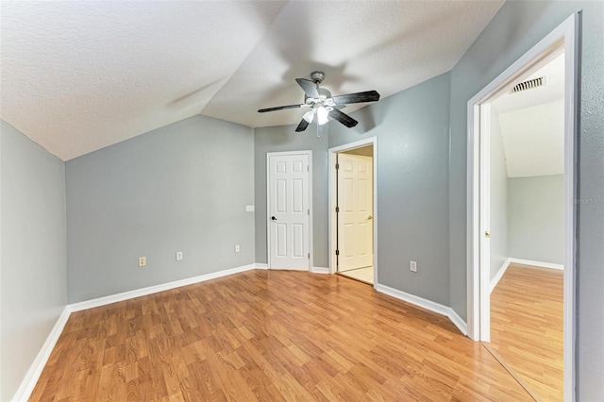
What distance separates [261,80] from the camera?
2.37m

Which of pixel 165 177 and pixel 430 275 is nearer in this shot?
pixel 430 275

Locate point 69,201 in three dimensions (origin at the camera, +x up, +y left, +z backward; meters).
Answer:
(-0.01, 2.59, -2.52)

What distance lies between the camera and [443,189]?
2.34 metres

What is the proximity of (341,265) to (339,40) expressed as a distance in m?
3.07

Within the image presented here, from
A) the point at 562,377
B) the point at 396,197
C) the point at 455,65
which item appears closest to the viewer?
the point at 562,377

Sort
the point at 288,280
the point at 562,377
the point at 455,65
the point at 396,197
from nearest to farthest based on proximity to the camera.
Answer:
the point at 562,377
the point at 455,65
the point at 396,197
the point at 288,280

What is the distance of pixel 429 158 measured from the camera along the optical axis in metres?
2.45

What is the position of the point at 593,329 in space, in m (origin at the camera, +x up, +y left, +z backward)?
(-0.53, -1.20, -0.93)

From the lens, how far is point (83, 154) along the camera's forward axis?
8.41 ft

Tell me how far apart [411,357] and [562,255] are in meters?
4.19

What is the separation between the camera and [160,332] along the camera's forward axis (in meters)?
2.09

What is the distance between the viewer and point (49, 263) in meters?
2.02

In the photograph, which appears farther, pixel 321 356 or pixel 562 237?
pixel 562 237

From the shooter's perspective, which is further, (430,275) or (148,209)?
(148,209)

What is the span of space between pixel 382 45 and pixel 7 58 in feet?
7.20

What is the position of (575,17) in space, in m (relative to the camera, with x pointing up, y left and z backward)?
(0.81, -1.20, -0.99)

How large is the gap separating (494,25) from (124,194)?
13.0 ft

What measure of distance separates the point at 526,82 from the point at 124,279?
5036 millimetres

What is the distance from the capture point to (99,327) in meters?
2.18

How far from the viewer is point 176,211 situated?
3.23m

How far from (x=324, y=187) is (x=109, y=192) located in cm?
287

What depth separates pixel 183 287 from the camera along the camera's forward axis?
318 centimetres
